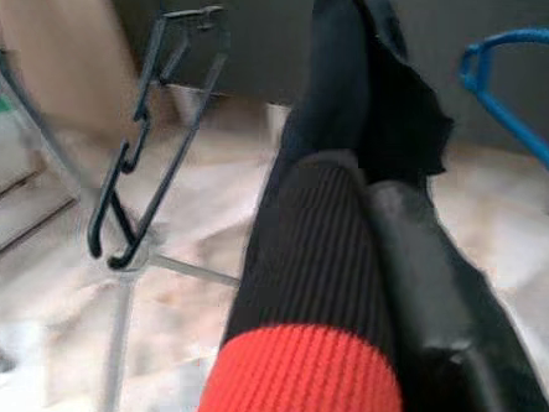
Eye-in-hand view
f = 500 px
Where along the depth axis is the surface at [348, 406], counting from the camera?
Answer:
Roughly 70 mm.
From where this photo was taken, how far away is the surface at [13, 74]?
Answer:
Roughly 697 mm.
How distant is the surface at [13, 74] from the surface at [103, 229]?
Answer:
Roughly 274 mm.
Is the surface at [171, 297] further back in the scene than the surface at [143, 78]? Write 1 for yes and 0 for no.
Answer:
1
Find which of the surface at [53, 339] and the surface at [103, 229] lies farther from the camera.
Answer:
The surface at [53, 339].
